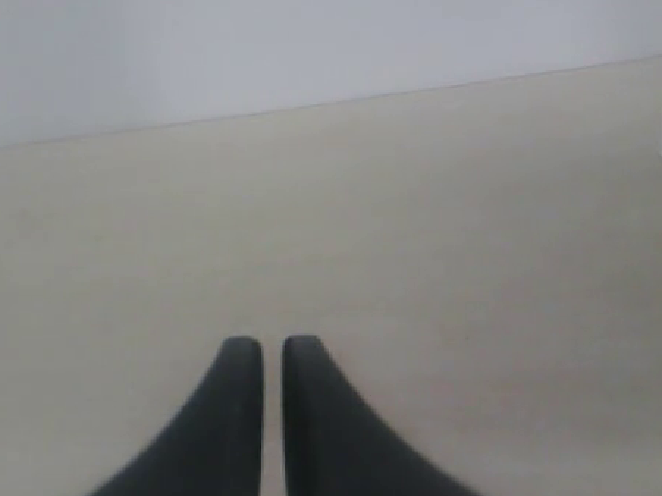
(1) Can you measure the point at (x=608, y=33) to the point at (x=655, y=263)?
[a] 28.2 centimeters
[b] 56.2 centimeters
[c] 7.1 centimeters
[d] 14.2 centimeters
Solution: a
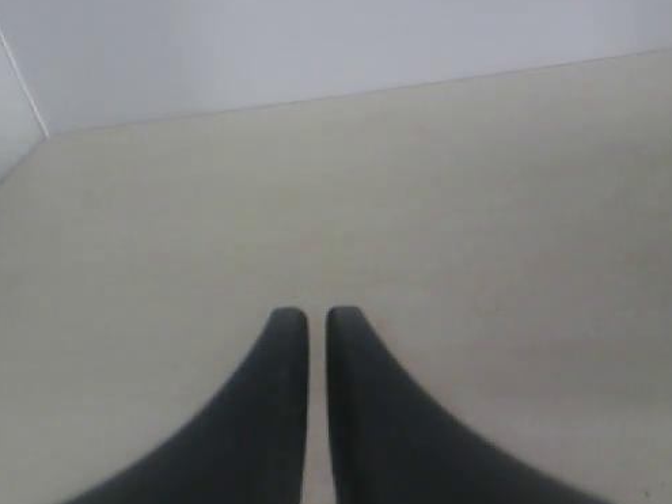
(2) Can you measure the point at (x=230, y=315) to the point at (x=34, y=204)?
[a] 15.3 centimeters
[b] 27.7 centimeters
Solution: b
